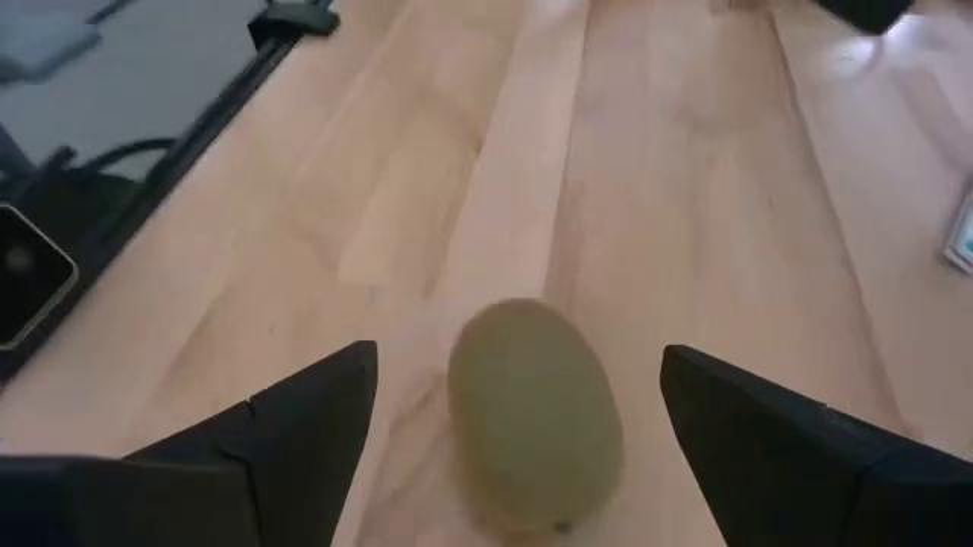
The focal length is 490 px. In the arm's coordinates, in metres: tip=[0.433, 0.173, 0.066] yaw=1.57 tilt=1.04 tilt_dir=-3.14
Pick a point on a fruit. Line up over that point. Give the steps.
Fruit: pixel (535, 414)
Spot straight below the gripper: (522, 416)
Offset right in the picture ≈ 0.004 m
Offset up in the picture ≈ 0.001 m
Picture right, in the arm's axes = (cos(yaw), sin(yaw)) = (cos(1.57), sin(1.57)) = (0.001, 1.000)
Picture up, in the arm's axes = (-sin(yaw), cos(yaw)) = (-1.000, 0.001)
Move = offset right × picture right + offset up × picture up = 0.004 × (0.001, 1.000) + 0.001 × (-1.000, 0.001) = (-0.001, 0.004) m
Target = tip + move = (0.433, 0.173) + (-0.001, 0.004) = (0.432, 0.177) m
Distance to move = √((-0.001)² + 0.004²) = 0.004 m
Lined up before moving (within 0.02 m)? 0.004 < 0.02, so yes
